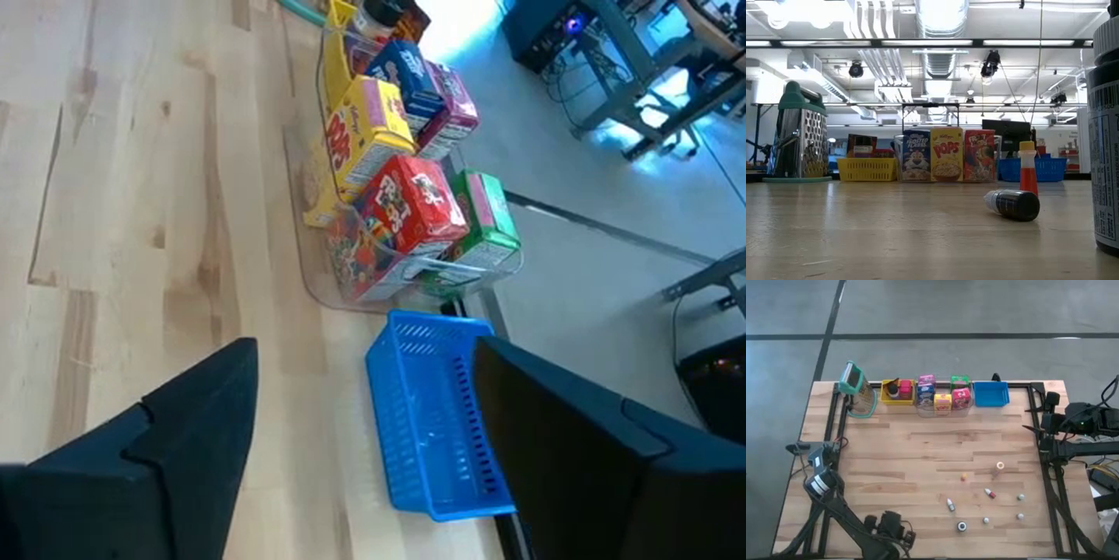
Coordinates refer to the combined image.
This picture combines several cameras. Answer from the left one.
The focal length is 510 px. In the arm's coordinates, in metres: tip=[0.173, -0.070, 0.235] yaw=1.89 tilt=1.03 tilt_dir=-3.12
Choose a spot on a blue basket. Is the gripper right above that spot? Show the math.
Blue basket: at (434, 420)
Where the gripper would land: (155, 528)
Error right in the picture ≈ 0.217 m
Error up in the picture ≈ 0.101 m
Picture right, in the arm's axes = (cos(yaw), sin(yaw)) = (cos(1.89), sin(1.89)) = (-0.314, 0.949)
Picture up, in the arm's axes = (-sin(yaw), cos(yaw)) = (-0.949, -0.314)
Move = error right * picture right + error up * picture up = 0.217 * (-0.314, 0.949) + 0.101 * (-0.949, -0.314) = (-0.164, 0.174) m
Target = tip + move = (0.173, -0.070) + (-0.164, 0.174) = (0.009, 0.104) m
Distance to move = sqrt((-0.164)^2 + 0.174^2) = 0.239 m
Lined up (within 0.02 m)? 0.239 >= 0.02, so no
